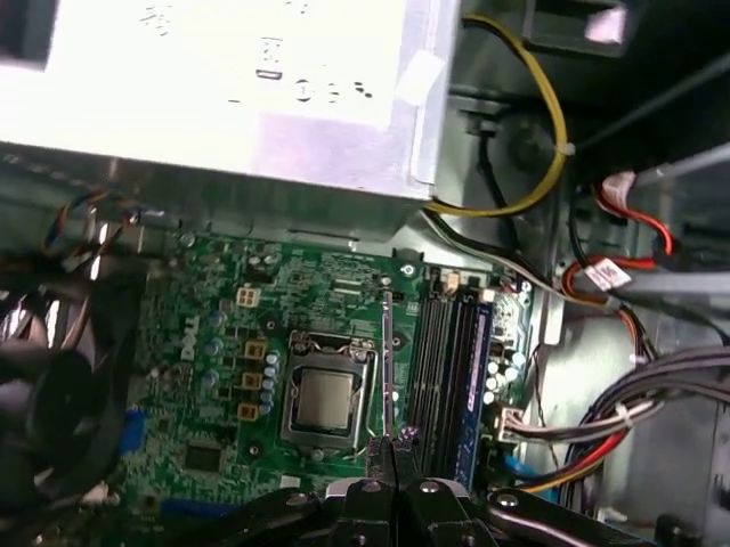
**What's the range from the camera to the processor socket at pixel (324, 398)? (Unit: millimeters) Format: JSON**
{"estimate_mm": 263}

**Relative to the camera, is the point at (181, 380) nearer than the point at (582, 54)? Format: JSON**
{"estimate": false}

**The point at (586, 316) from the processor socket at pixel (324, 398), distance? (Unit: millimeters) Format: JSON**
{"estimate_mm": 174}

**Check which of the point at (326, 294) and the point at (603, 451) is farther from the camera. Format: JSON**
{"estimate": "point at (326, 294)"}

**distance the point at (667, 82) and the point at (326, 294)
(Unit: millimeters) Format: JSON**
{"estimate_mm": 209}

**Give me the range from the camera to the point at (340, 255). (Unit: millimeters) Format: JSON**
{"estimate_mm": 271}

